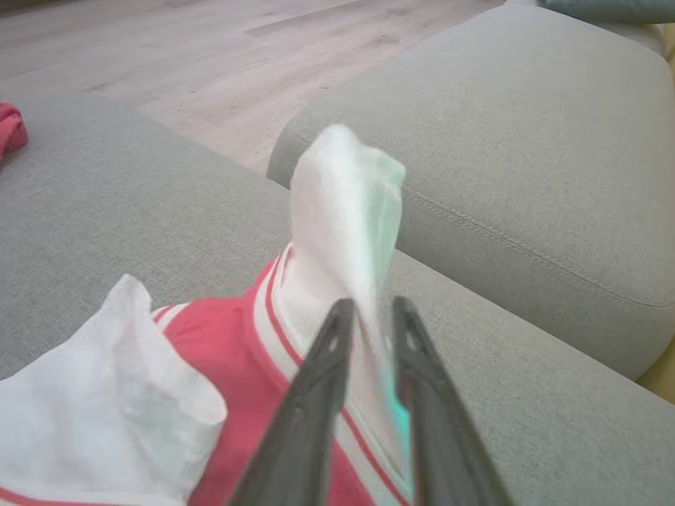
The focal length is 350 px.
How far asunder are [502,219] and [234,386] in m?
0.338

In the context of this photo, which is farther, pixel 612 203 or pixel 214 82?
pixel 214 82

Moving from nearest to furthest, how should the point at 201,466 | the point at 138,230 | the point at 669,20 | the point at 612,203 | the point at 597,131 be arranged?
the point at 201,466, the point at 138,230, the point at 612,203, the point at 597,131, the point at 669,20

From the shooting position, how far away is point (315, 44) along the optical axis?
1609 millimetres

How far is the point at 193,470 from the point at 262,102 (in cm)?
124.6

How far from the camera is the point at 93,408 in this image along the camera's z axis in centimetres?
14.8

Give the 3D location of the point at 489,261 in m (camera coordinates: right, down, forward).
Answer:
(0.172, 0.009, 0.379)

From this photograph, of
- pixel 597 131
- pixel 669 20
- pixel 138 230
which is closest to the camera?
pixel 138 230

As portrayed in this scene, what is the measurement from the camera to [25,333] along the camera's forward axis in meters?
0.205

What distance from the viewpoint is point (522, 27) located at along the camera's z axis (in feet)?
2.747

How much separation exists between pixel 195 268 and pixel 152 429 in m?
0.127

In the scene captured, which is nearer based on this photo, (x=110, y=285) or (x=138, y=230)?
(x=110, y=285)

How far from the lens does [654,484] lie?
17.1cm

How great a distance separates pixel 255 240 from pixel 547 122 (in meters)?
0.458

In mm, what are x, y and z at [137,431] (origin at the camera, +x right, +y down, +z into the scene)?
(-81, 73, 140)

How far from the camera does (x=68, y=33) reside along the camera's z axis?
4.816 feet

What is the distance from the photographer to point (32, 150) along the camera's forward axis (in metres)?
0.334

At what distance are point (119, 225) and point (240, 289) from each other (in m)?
0.111

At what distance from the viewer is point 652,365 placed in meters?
0.364

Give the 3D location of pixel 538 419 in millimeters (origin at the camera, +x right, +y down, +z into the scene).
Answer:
(122, 102, 193)

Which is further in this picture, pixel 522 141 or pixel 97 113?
pixel 522 141

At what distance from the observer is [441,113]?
0.477m

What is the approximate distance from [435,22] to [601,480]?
8.113ft
